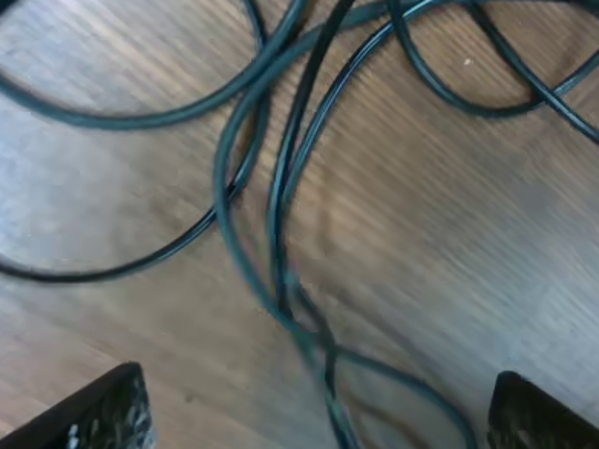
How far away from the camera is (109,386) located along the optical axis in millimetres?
84

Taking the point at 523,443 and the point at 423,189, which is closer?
the point at 523,443

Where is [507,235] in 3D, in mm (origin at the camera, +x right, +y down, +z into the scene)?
(75, 4, 174)

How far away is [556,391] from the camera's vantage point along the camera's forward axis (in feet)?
0.652

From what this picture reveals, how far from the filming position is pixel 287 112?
15.7 cm

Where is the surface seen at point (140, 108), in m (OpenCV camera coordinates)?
(-0.049, -0.036, 0.155)

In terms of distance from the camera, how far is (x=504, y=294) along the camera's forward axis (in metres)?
0.183

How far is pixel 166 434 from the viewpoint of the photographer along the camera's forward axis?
198 millimetres

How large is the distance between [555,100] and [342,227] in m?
0.081

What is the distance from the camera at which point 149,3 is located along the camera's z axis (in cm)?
14.5

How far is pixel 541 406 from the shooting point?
0.077 m

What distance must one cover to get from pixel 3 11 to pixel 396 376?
17.8 centimetres

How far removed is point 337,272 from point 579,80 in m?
0.103

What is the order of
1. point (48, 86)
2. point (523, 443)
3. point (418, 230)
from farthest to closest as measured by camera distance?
point (418, 230), point (48, 86), point (523, 443)

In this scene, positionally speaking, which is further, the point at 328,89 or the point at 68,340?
the point at 68,340

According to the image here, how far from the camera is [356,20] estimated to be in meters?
0.149

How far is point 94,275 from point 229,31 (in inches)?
3.66

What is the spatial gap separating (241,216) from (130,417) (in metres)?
0.086

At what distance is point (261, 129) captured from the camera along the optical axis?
15.8 cm

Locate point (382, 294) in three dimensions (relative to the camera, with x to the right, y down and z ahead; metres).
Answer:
(0.030, 0.026, 0.181)

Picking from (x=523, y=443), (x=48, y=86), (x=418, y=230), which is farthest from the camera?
(x=418, y=230)
